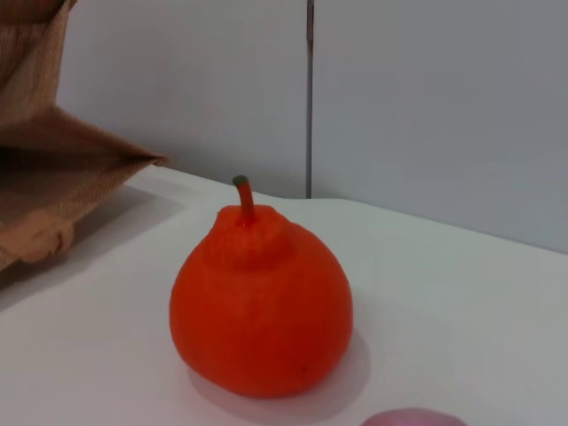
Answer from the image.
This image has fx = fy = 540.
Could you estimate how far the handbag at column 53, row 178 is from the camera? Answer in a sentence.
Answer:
That's 46.5 cm.
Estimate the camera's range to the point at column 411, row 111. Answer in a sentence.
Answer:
Its depth is about 41.1 cm.
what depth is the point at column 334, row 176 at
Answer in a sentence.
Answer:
It's about 48.0 cm away.
